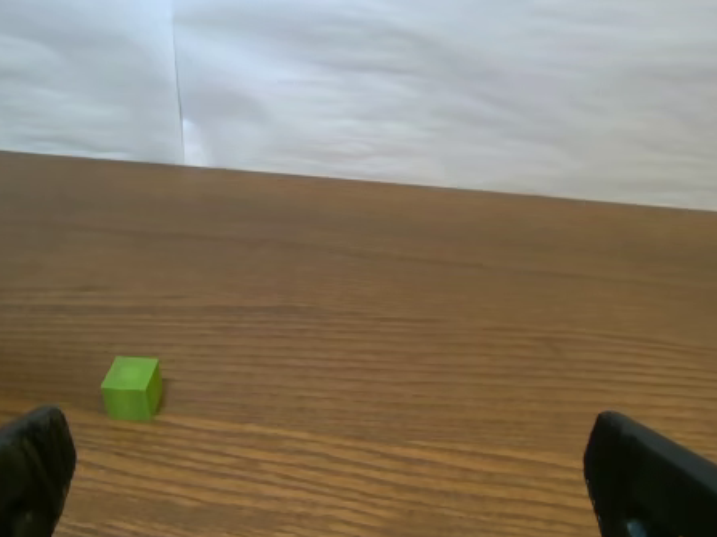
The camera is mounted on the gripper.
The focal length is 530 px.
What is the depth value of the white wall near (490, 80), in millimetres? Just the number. 571
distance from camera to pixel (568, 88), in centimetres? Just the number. 57.4
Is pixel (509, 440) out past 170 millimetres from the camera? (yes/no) yes
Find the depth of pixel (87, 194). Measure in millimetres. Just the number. 551
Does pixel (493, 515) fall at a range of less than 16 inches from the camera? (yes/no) yes
